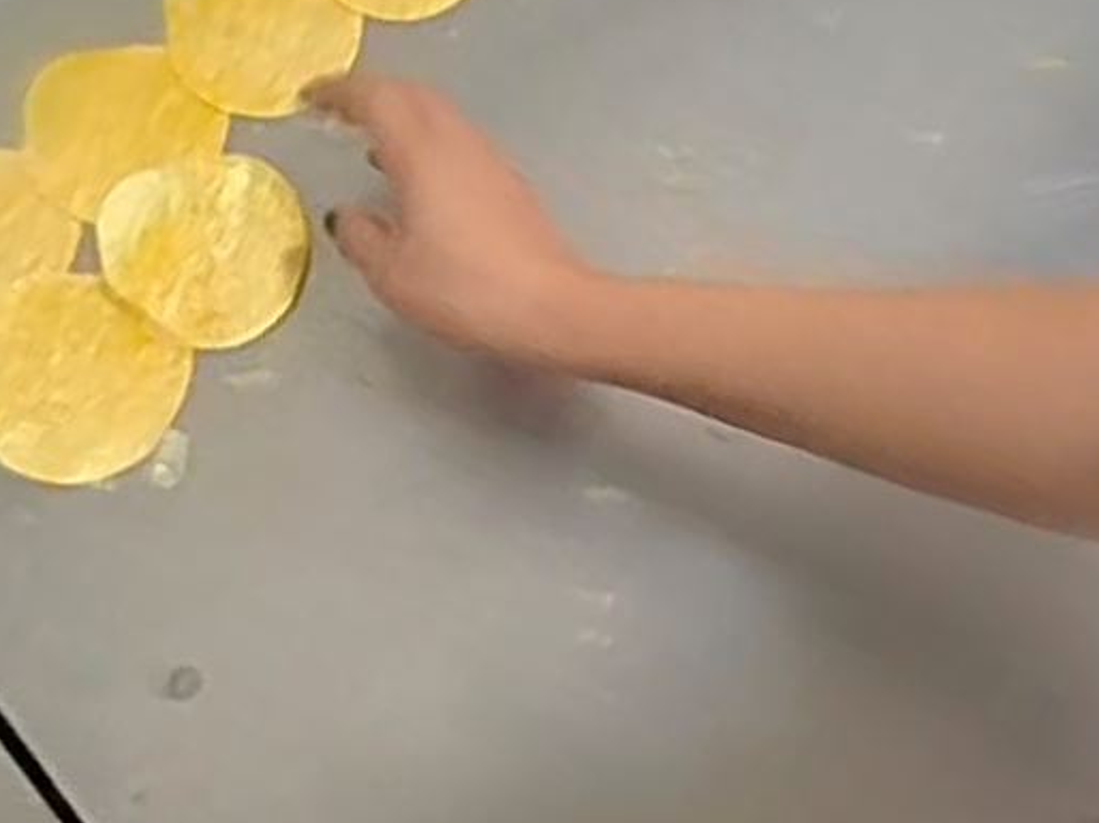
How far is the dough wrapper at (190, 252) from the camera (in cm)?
59.2
